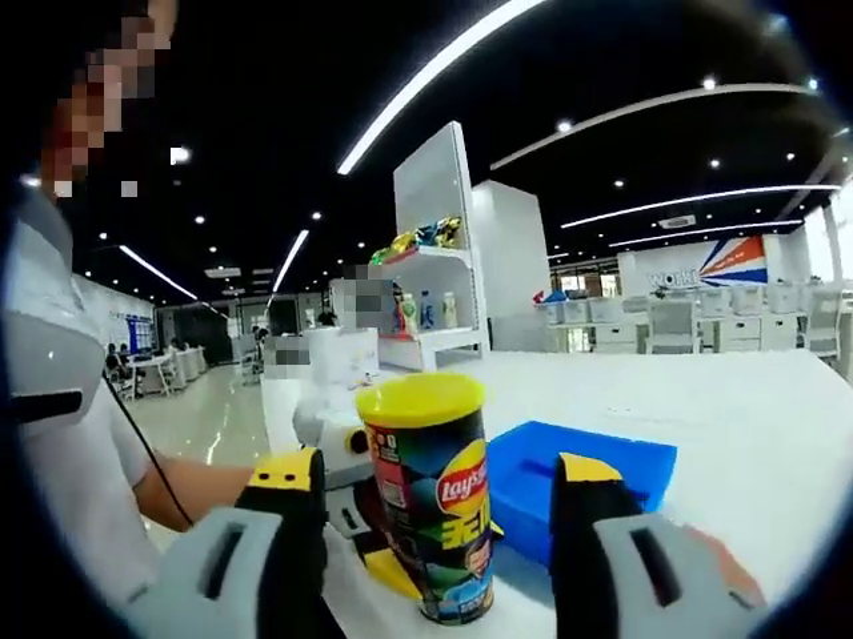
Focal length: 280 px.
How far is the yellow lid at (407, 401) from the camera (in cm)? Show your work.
Real span ≈ 6.4 cm
Opposite edges: (358, 409), (485, 391)
Span in the image = √((485 - 358)² + (409 - 391)²) = 128 px
Distance from the camera = focal length · real span / span in the image = 280 · 6.4 / 128 = 14.0 cm
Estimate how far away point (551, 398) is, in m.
0.657
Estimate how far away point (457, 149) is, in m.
1.333
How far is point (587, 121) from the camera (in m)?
1.977
